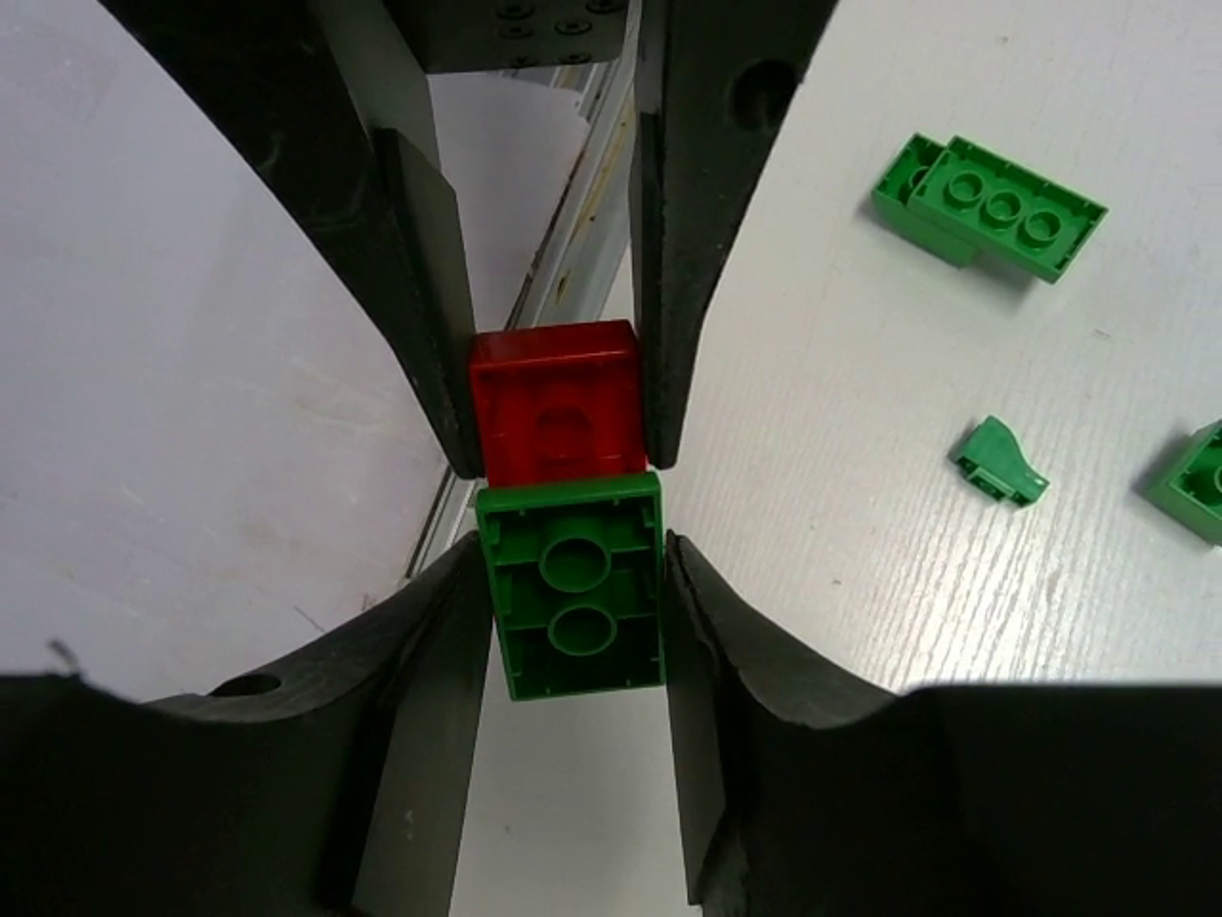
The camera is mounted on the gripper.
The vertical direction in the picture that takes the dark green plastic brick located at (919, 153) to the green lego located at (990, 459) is down.
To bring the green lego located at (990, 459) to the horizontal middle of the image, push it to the left.
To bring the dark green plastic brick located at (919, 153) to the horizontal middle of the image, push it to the left.
